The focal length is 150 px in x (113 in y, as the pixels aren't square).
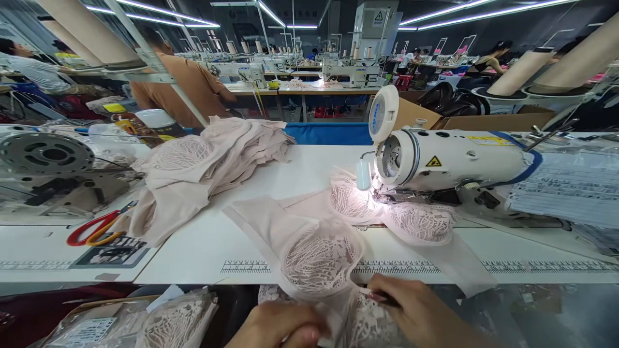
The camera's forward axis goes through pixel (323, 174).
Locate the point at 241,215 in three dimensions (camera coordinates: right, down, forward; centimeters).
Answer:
(-19.6, 13.0, 36.4)

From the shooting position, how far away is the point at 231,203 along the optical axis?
15.15 inches

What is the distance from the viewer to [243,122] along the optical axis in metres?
0.439

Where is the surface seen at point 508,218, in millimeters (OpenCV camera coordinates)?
(435, 139, 358)

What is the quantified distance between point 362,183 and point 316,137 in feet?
2.089

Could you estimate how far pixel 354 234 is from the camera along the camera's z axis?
32.8cm

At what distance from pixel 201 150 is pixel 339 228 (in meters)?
0.383

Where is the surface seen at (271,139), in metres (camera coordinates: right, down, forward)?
(-0.166, -0.147, 0.485)

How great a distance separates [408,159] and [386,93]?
0.134 metres

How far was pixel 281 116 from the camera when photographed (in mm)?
2006

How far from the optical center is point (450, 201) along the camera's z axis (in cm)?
41.6

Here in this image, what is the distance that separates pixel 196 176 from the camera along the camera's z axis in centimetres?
32.0

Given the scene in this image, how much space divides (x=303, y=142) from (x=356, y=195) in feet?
1.920

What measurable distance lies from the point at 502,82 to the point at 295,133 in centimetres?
74.1

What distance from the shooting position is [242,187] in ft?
1.399

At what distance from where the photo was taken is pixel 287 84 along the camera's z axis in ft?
5.008

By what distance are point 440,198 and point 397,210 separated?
165 millimetres

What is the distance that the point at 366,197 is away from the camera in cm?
38.1
